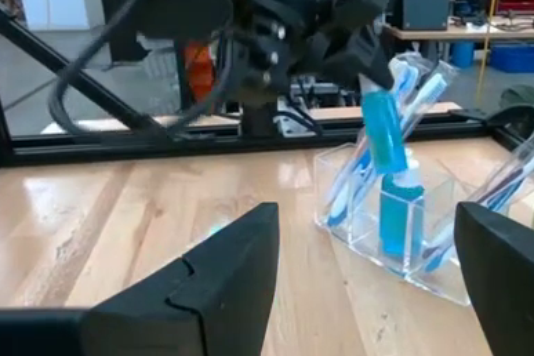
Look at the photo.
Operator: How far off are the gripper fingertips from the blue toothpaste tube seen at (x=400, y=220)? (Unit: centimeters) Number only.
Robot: 29.1
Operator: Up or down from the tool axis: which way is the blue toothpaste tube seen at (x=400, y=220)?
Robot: down
